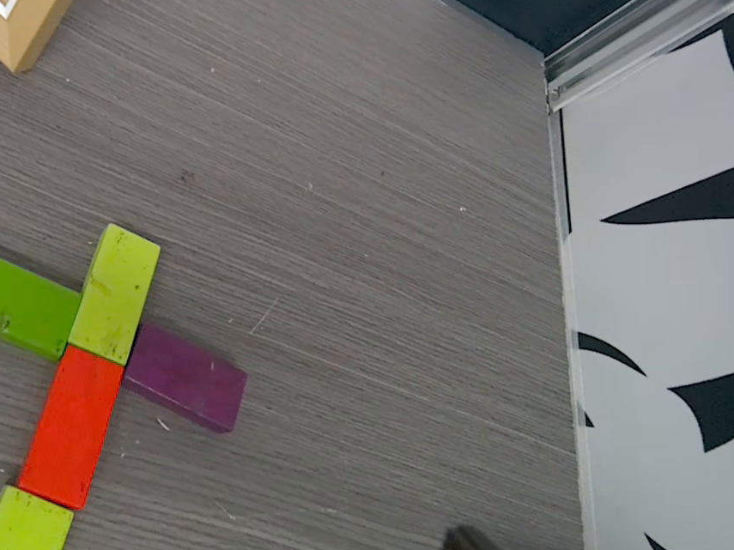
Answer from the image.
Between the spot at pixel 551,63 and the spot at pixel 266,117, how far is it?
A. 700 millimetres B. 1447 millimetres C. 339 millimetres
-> C. 339 millimetres
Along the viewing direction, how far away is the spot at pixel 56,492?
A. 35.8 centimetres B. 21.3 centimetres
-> B. 21.3 centimetres
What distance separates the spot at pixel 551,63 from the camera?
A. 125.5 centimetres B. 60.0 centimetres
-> B. 60.0 centimetres
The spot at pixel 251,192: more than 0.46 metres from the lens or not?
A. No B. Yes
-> A. No
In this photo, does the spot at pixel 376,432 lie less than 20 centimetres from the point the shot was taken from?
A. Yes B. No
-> B. No
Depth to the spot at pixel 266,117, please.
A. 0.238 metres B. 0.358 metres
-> B. 0.358 metres
